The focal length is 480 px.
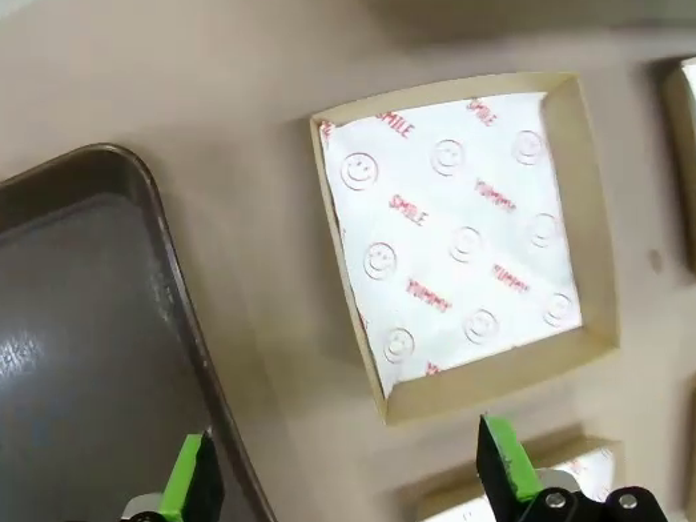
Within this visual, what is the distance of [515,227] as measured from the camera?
0.775 feet

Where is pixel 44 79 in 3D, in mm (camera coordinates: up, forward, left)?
(96, 204, 159)

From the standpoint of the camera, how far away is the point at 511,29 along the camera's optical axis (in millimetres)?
224

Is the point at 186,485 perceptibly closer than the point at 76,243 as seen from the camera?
Yes

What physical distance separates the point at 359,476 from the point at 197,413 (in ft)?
0.31

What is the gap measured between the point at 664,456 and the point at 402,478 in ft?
0.64

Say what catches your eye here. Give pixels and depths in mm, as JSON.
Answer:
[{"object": "brown tray", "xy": [63, 352], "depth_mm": 220}, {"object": "cardboard box", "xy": [592, 191], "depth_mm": 212}]

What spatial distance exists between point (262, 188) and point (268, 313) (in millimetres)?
60

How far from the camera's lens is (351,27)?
0.22 meters

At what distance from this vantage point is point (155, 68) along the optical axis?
0.21m

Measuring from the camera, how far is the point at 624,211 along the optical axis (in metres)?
0.24

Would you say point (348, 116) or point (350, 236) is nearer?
point (348, 116)

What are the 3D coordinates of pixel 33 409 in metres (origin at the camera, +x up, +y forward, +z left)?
(-0.082, 0.222, 0.178)

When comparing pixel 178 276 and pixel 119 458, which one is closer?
pixel 178 276

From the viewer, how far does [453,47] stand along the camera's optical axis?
0.22m

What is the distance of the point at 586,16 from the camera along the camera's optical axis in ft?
0.74

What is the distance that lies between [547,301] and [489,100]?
11.0 centimetres

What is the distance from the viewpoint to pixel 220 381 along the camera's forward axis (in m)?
0.23
